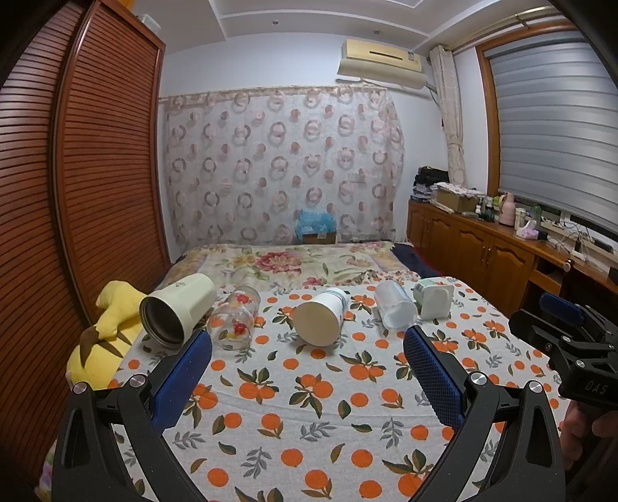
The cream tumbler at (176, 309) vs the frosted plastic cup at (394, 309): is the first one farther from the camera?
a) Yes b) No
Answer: b
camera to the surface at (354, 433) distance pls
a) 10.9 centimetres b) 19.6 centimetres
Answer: b
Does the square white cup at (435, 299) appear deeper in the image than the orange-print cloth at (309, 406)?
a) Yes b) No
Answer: a
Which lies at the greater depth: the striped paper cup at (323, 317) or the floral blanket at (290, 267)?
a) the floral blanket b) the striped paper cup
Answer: a
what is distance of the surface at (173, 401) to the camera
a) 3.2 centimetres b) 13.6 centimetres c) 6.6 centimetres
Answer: c
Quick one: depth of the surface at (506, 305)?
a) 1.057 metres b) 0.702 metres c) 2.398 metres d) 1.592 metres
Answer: a
